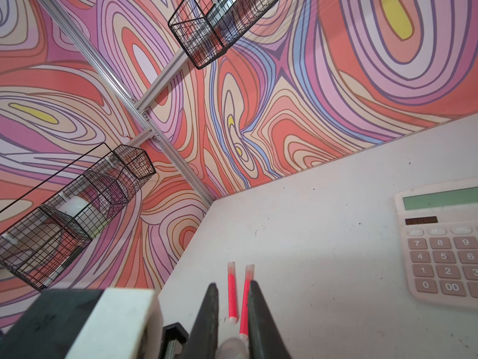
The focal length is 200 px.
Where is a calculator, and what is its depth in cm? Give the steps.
Location: (462, 220)
Opposite edges: (461, 179), (461, 306)
Apparent span = 306 - 179 = 127 px
True span ≈ 15.0 cm
Depth = focal length * true span / apparent span = 200 * 15.0 / 127 = 23.6 cm
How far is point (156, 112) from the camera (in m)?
0.769
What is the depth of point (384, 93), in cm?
45.5
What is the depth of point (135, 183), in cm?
66.6
